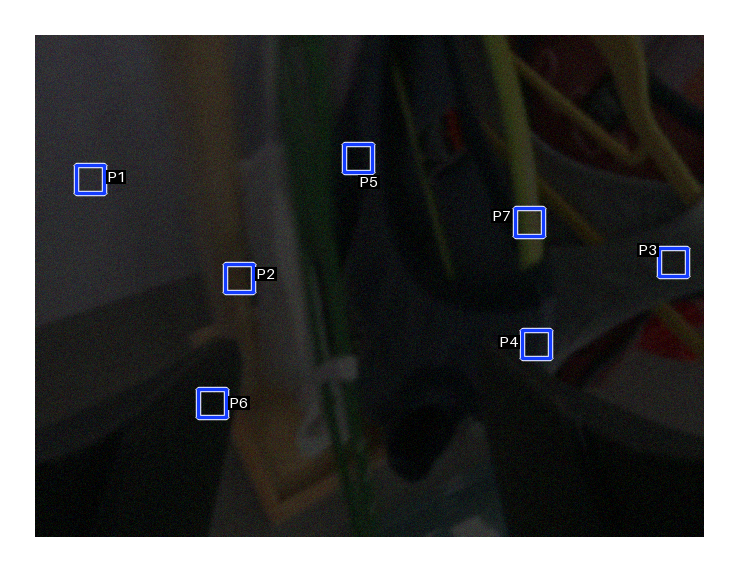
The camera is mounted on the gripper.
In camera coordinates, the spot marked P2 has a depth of 0.29 metres.
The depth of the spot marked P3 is 0.29 metres.
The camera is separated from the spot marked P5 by 0.49 metres.
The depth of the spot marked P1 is 0.49 metres.
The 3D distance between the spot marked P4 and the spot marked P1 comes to 0.45 metres.
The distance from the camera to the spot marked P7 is 0.22 metres.
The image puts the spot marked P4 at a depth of 0.22 metres.
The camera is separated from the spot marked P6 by 0.12 metres.
